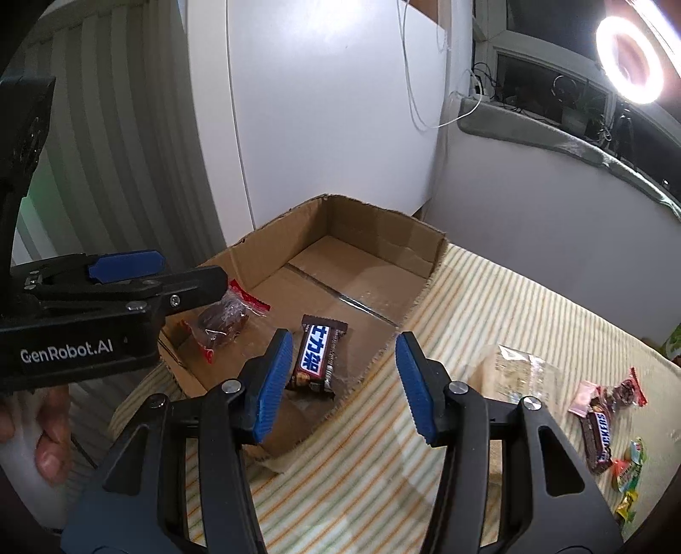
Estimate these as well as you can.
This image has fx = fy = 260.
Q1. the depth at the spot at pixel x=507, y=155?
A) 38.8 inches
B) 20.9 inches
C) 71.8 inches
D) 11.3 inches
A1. B

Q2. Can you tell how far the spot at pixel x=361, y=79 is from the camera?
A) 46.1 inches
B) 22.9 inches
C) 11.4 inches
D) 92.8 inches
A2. C

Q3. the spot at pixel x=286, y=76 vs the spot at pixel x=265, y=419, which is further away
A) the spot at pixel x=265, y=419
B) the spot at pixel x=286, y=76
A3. B

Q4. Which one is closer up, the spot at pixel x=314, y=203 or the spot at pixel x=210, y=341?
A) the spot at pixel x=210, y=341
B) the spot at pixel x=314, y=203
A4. A

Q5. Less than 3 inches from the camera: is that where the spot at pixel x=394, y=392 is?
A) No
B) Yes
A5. A

